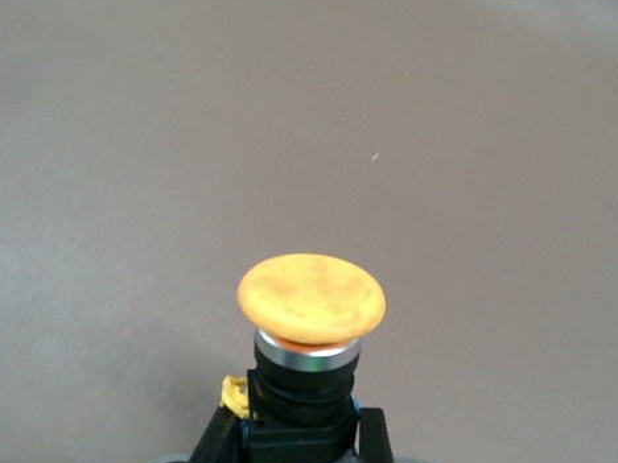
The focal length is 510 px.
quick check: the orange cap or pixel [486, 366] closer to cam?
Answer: the orange cap
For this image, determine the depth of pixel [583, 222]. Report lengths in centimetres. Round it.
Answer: about 29 cm
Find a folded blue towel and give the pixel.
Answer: not in this picture
